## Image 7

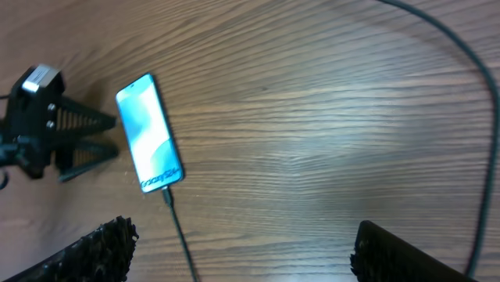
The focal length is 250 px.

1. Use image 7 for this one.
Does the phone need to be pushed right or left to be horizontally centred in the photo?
right
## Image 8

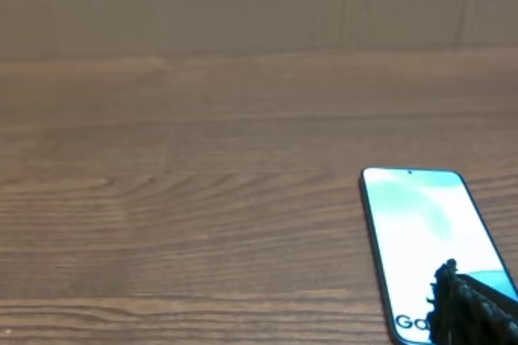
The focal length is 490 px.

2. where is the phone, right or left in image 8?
right
